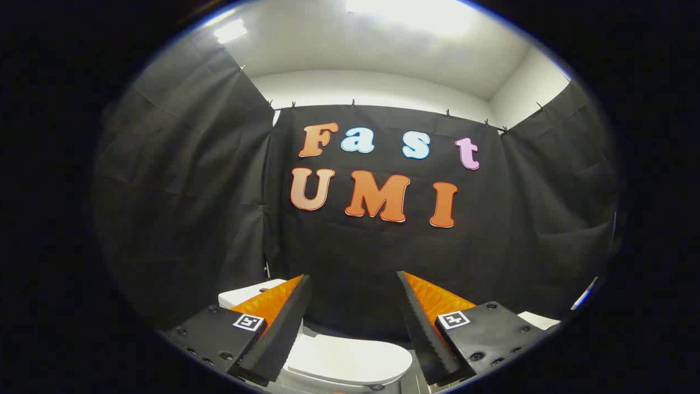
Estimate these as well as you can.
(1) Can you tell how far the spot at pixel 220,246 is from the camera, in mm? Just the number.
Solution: 985
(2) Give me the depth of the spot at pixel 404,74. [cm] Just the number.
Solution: 143
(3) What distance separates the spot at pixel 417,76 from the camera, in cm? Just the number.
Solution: 143
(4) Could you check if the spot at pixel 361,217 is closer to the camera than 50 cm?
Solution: nope
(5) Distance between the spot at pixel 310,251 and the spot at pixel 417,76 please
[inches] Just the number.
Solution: 84
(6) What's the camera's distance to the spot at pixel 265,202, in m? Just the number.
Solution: 1.26
